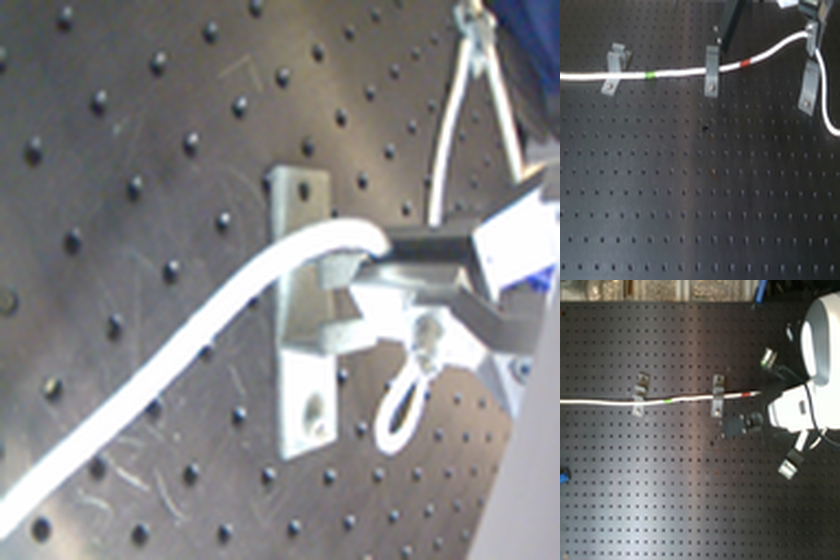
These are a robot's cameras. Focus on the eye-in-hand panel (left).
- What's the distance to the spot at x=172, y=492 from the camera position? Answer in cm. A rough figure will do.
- 15 centimeters.
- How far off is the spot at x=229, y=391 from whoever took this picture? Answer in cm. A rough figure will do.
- 17 centimeters.
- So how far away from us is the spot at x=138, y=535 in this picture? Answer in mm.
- 146 millimeters.
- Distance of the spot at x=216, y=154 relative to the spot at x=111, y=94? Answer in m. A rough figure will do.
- 0.04 meters.
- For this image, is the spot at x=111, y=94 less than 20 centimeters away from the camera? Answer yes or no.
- Yes.
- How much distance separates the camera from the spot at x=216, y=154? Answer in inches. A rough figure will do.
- 7 inches.
